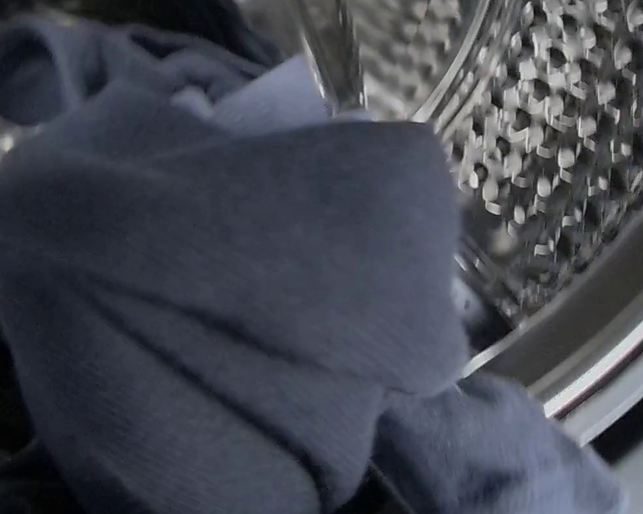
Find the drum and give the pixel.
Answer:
(627, 42)

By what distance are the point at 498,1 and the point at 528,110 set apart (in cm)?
10.1

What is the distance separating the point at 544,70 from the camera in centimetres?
21.8

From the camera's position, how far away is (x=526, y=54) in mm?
227

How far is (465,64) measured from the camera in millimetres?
266

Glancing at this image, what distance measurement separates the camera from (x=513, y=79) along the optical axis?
0.241 metres

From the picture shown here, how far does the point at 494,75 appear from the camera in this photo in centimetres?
25.4

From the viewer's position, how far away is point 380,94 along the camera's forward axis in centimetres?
27.7

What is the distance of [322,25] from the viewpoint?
0.599 feet

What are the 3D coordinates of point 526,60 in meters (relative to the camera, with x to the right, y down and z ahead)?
(0.173, -0.150, 0.229)

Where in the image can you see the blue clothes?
[222,301]

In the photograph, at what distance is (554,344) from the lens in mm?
123

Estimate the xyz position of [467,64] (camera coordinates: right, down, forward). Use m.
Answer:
(0.137, -0.167, 0.265)
